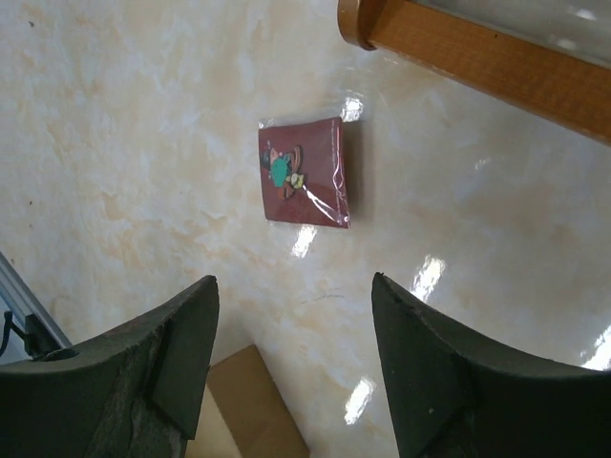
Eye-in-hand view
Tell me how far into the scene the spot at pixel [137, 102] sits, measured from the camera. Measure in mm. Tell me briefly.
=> The spot at pixel [137, 102] appears at a camera distance of 308 mm.
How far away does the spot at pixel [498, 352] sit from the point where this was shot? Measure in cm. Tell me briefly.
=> Looking through the camera, the spot at pixel [498, 352] is about 7.6 cm away.
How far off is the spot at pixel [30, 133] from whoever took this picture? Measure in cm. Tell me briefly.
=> From where the picture was taken, the spot at pixel [30, 133] is about 44.2 cm away.
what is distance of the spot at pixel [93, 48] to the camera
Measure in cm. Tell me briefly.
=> The z-distance from the camera to the spot at pixel [93, 48] is 33.0 cm.
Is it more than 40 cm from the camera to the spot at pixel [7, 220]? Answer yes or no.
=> yes
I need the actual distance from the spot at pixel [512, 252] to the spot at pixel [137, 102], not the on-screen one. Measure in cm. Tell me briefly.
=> distance from the spot at pixel [512, 252] to the spot at pixel [137, 102] is roughly 29.5 cm
